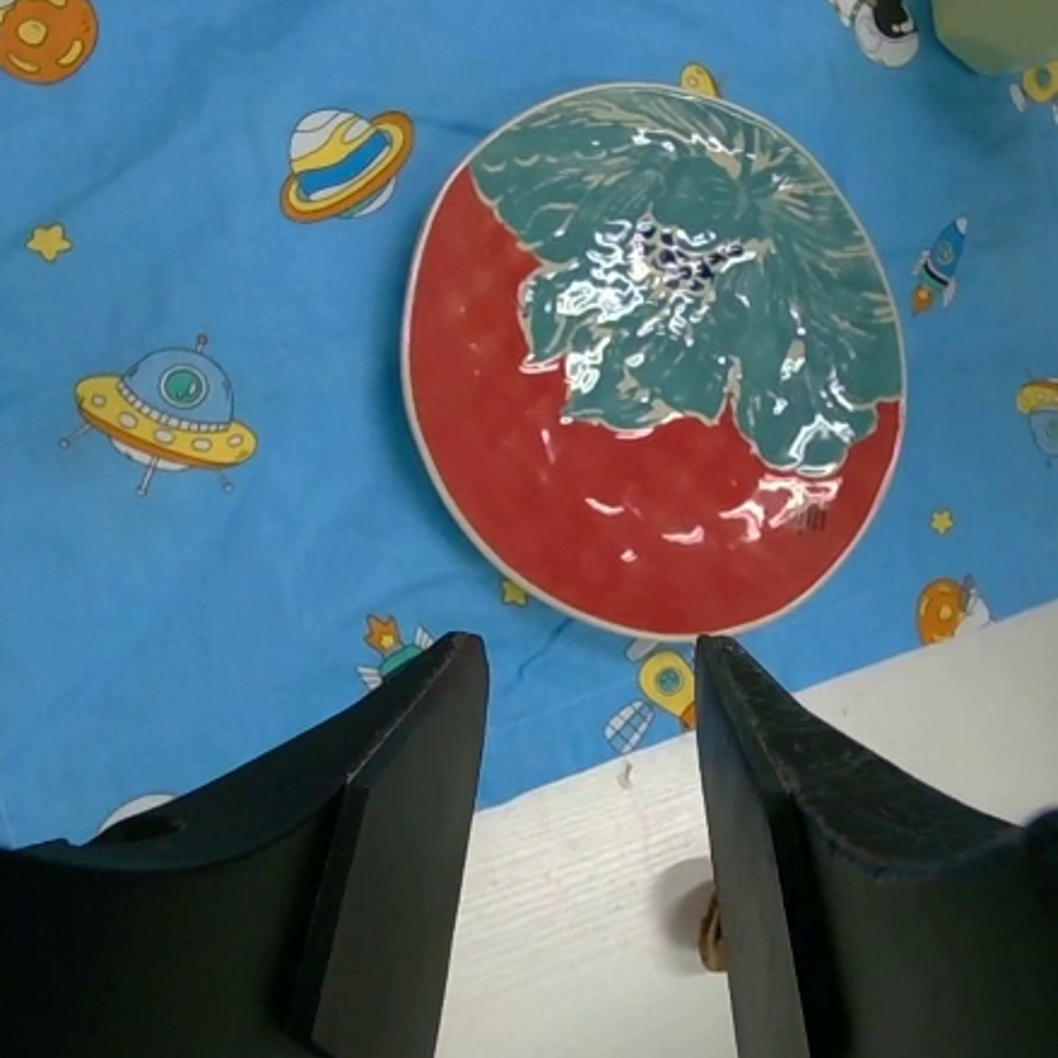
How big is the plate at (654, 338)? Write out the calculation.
True size ≈ 21.4 cm
Edges: (653, 85), (653, 639)
Size in pixels = 639 - 85 = 554 px
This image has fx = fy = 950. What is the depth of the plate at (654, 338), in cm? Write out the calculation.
Depth = focal length · true size / size in pixels = 950 · 21.4 / 554 = 36.7 cm
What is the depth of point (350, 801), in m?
0.083
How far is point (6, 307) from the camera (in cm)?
29.4
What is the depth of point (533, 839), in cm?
36.6
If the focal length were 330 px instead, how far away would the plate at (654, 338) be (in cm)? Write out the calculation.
Depth = focal length · true size / size in pixels = 330 · 21.4 / 554 = 12.7 cm
